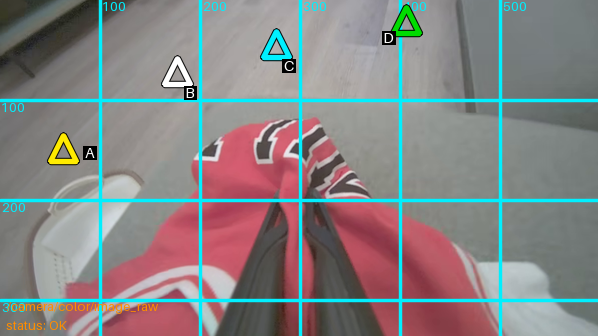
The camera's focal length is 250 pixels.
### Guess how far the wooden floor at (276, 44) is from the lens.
The camera is 113.8cm from the wooden floor at (276, 44).

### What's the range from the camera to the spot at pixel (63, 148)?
87.5cm or so.

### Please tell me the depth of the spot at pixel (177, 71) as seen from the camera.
Roughly 109.9cm from the viewpoint.

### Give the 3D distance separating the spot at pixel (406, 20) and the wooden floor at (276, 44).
That's roughly 61.4cm.

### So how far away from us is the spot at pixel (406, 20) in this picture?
Estimated at 114.3cm.

